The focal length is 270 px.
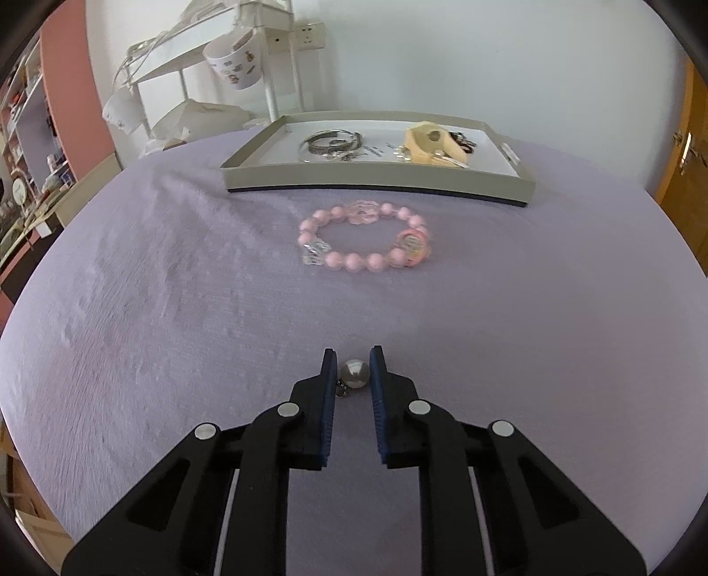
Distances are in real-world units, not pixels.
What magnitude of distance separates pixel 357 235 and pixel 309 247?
3.5 cm

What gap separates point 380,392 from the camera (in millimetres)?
89

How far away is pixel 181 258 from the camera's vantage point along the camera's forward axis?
0.187m

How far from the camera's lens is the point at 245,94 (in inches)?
24.93

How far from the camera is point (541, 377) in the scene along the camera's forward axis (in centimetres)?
11.5

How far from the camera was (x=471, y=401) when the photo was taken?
113 mm

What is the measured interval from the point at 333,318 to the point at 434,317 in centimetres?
5.5

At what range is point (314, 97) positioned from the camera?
0.636 metres

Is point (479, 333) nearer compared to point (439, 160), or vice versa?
point (479, 333)

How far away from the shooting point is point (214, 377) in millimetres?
126

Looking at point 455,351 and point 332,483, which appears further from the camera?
point 455,351

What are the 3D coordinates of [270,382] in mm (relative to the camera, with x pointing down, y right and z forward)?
(47, -41, 125)

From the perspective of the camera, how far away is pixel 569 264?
0.164 meters

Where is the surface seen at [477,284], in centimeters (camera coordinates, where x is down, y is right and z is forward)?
(-0.2, 7.7, 15.6)

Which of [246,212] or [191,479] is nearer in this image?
[191,479]

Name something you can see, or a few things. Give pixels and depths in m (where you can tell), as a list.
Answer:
- grey tray (376, 184): 0.221 m
- small pearl pendant (355, 373): 0.121 m
- pink bead bracelet (363, 241)

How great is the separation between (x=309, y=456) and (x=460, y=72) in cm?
81.8

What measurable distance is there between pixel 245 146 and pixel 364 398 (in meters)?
0.290
